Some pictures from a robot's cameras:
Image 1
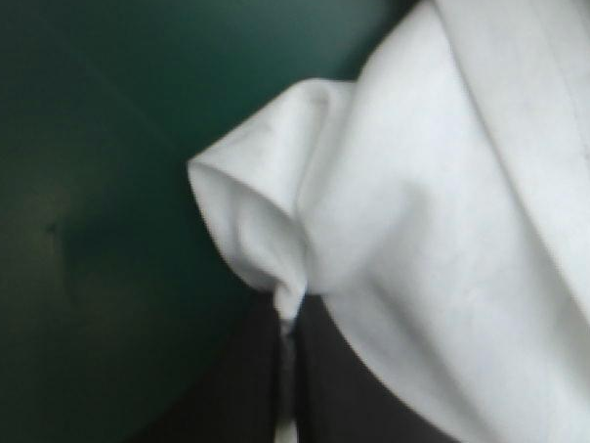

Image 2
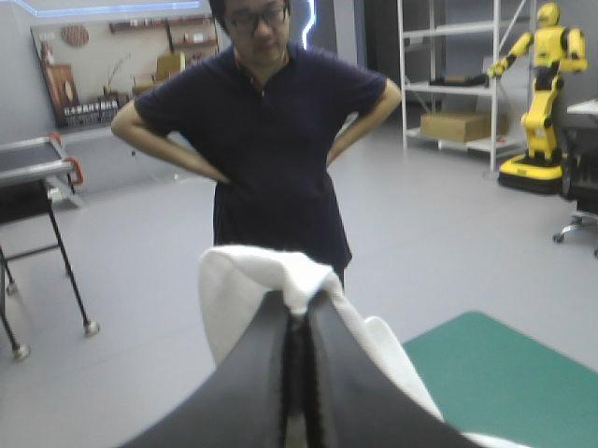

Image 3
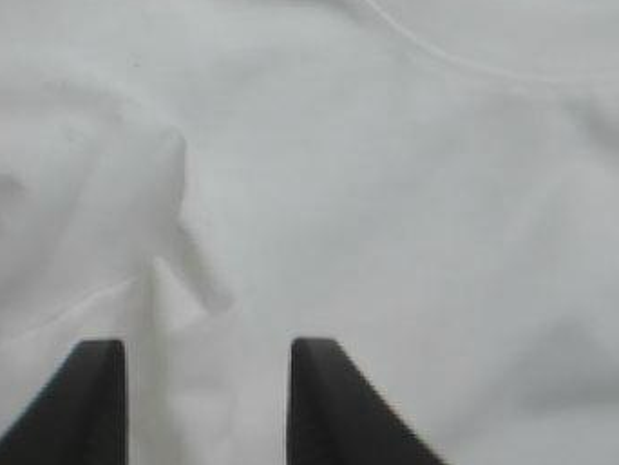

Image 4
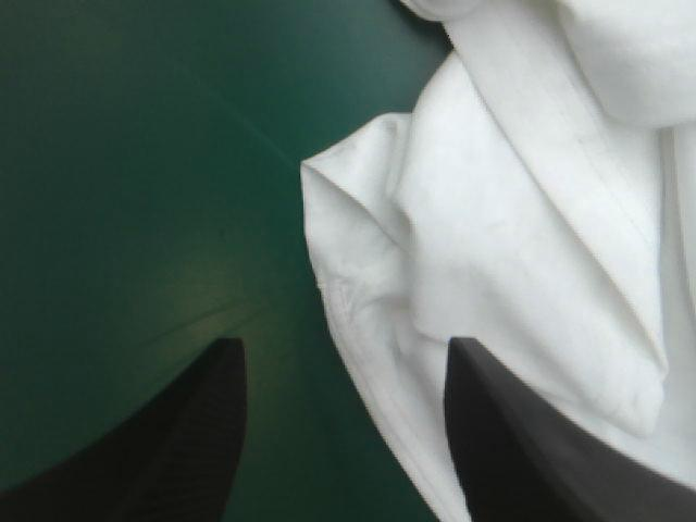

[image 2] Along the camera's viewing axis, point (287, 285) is 11cm out.
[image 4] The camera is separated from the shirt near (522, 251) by 16cm.
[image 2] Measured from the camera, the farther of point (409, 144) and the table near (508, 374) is point (409, 144).
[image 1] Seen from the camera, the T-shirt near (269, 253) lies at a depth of 11cm.
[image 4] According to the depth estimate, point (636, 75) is 13cm from the camera.
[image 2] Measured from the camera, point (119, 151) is 535cm away.
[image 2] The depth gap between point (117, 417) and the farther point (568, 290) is 50cm.
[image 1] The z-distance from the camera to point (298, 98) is 10cm.
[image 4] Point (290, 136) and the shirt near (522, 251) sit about 8cm from each other.
